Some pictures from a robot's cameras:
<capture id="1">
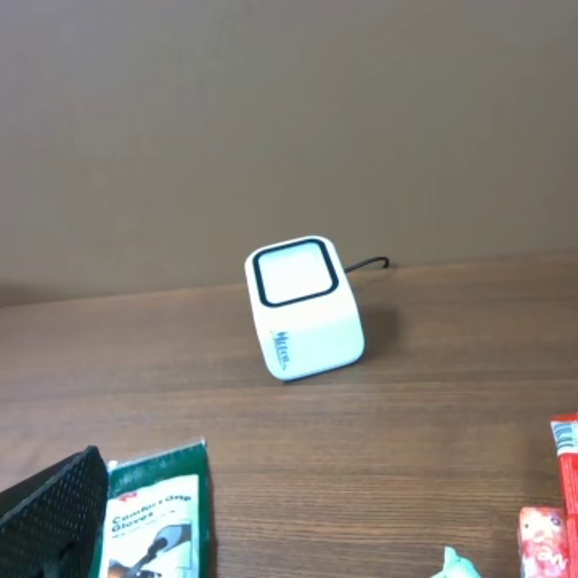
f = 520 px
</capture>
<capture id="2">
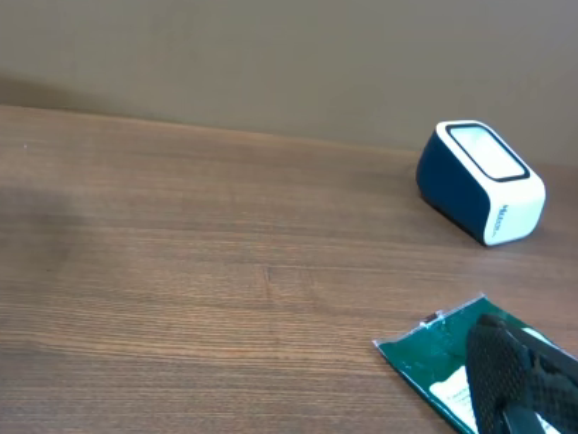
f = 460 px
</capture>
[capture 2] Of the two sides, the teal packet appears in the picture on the right.
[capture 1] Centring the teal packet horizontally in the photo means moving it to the right.
